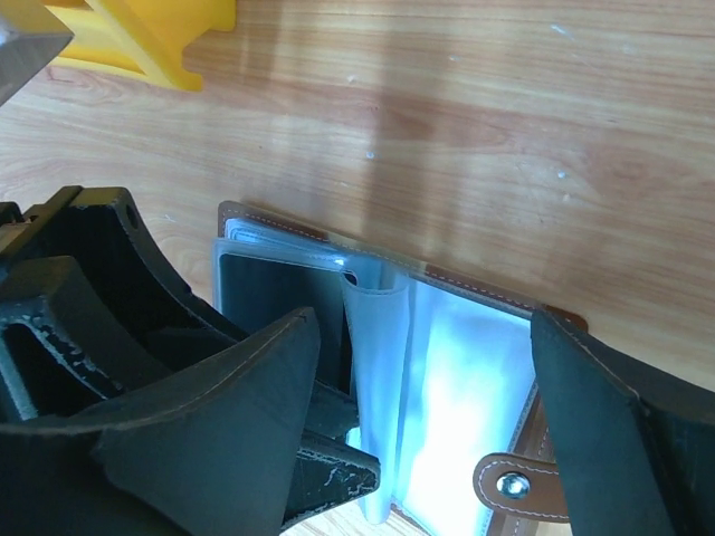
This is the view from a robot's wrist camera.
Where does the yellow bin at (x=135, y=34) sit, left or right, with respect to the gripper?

Compared with the jaws, the yellow bin at (x=135, y=34) is off to the left.

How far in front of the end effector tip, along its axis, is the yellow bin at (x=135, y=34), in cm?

Along where the gripper points, the separation between its tips and the yellow bin at (x=135, y=34) is 7.0 cm.

